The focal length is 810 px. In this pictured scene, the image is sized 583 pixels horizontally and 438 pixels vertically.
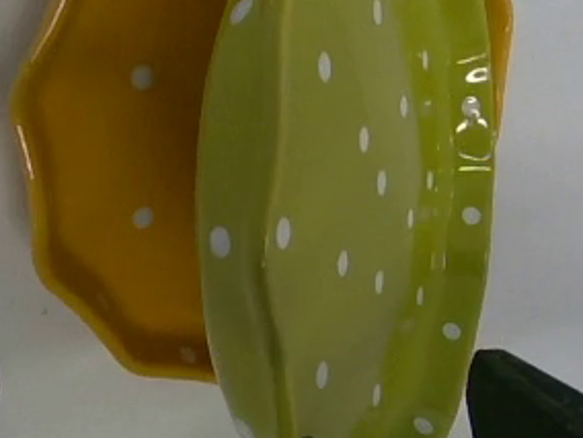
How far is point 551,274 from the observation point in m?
0.432

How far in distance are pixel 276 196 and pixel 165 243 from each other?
0.100 meters

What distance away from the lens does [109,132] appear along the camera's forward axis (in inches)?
9.49

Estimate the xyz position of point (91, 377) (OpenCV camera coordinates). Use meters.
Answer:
(-0.071, 0.056, 0.278)

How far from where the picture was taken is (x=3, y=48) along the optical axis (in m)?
0.222

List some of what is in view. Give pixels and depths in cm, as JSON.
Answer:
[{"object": "orange-yellow plate", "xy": [118, 155], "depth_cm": 24.6}]

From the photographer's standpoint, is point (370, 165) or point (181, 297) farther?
point (181, 297)

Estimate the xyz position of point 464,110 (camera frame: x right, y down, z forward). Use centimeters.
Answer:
(5.9, -3.7, 27.8)

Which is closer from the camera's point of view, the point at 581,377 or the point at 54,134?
the point at 54,134

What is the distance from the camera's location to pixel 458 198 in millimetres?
281

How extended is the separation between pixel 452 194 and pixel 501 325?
0.164 metres

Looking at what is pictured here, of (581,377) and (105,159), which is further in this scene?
(581,377)

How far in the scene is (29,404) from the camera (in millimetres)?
267

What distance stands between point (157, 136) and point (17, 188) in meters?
0.046

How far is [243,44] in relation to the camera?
0.600 feet

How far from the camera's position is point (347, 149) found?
220 millimetres

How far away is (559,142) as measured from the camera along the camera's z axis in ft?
1.292

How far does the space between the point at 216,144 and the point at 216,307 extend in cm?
3.7
